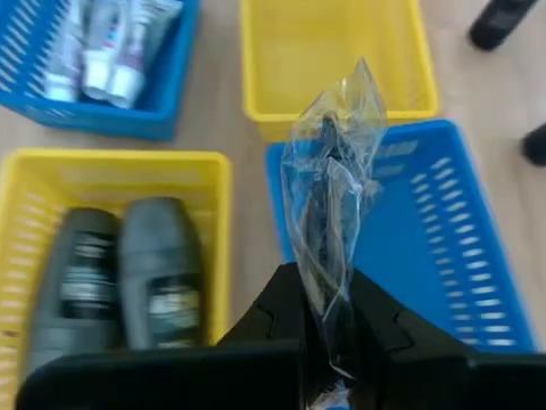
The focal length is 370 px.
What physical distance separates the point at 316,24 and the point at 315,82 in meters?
0.054

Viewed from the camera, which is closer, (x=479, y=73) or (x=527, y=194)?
(x=527, y=194)

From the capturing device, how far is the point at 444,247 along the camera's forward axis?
0.227 m

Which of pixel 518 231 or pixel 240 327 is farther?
pixel 518 231

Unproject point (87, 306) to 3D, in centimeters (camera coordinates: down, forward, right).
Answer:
(5.1, 18.5, -9.3)

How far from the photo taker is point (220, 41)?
0.287 metres

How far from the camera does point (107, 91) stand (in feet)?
0.811

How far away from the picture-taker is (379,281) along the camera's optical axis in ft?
0.770

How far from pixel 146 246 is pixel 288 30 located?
0.668 ft

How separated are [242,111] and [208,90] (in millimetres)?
30

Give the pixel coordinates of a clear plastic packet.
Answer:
[329, 194]

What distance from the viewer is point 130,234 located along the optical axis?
0.193 meters

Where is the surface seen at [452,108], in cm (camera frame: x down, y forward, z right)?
(-7.4, 28.0, 13.9)

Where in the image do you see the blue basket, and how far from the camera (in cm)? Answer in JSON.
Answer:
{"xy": [463, 229], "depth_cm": 20.9}

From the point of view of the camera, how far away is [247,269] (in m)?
0.236

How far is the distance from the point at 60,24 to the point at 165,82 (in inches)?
2.97

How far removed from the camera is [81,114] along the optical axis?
21.0cm

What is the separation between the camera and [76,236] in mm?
206

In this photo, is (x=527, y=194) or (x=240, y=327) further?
(x=527, y=194)
